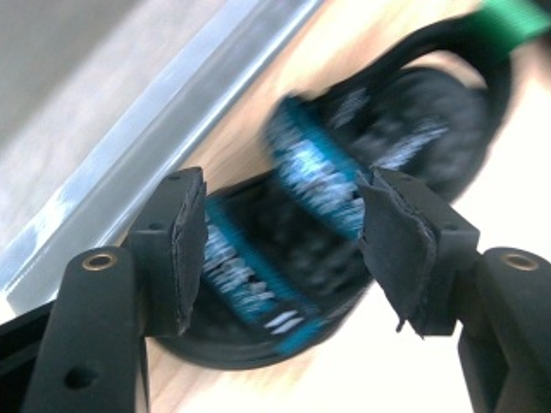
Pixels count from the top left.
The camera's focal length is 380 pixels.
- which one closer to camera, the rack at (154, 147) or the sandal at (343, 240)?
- the sandal
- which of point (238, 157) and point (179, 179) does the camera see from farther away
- point (238, 157)
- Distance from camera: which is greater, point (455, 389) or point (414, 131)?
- point (455, 389)
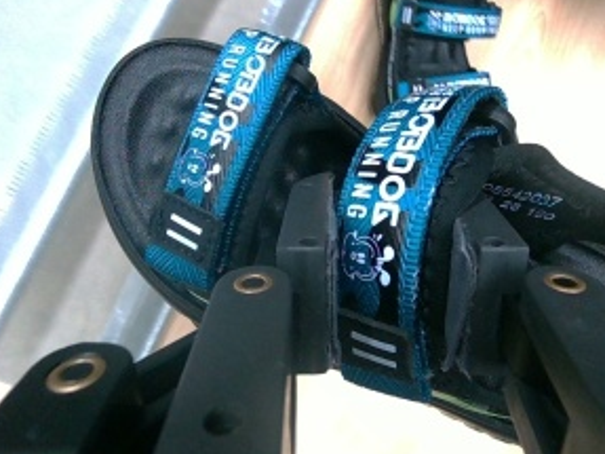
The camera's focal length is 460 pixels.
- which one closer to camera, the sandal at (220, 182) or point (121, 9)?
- the sandal at (220, 182)
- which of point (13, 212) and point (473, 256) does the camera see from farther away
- point (13, 212)
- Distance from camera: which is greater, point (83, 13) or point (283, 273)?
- point (83, 13)
